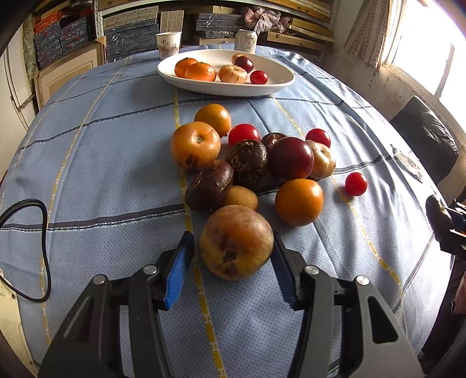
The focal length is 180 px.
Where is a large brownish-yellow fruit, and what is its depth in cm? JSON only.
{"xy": [236, 238], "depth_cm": 9.2}
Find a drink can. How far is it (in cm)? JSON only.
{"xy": [245, 38], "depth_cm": 37.7}
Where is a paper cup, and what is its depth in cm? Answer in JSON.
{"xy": [169, 44], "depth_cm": 33.2}
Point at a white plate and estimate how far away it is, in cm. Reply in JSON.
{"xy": [280, 76], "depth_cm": 29.7}
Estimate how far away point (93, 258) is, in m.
0.104
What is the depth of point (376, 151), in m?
0.216
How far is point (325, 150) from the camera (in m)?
0.162
